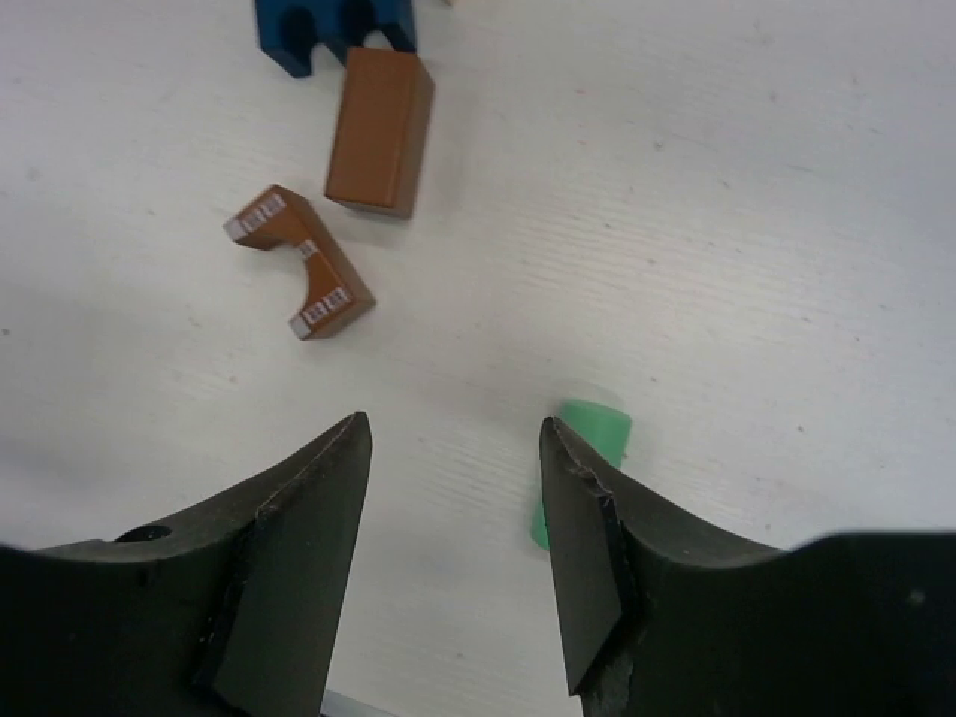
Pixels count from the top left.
Spin the picture half a turn in its own plane. Which side of the green cylinder at x=599, y=424 is the brown block at x=390, y=88 on then, left or right?
right
After the green cylinder at x=599, y=424 and the brown block at x=390, y=88 trade places, the brown block at x=390, y=88 ends up on which side of where it started in the image, left or right?
right
Turn the image a quarter turn counterclockwise. Which of the green cylinder at x=599, y=424 or the brown block at x=390, y=88 would then be further right?
the green cylinder
In top-left-origin pixel coordinates, is the y of the brown block at x=390, y=88 minus the y of the green cylinder at x=599, y=424 positive or negative?
negative
